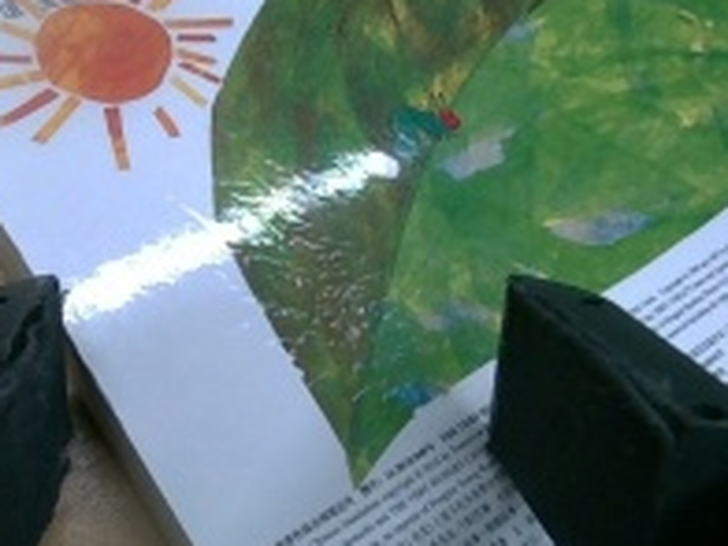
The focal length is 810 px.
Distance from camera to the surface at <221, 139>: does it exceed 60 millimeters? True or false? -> true
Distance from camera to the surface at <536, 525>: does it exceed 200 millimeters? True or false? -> false
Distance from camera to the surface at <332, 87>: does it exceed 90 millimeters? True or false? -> true
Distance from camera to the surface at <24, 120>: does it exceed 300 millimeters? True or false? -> false
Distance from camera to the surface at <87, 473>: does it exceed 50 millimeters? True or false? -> true
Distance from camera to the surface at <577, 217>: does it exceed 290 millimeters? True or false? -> false
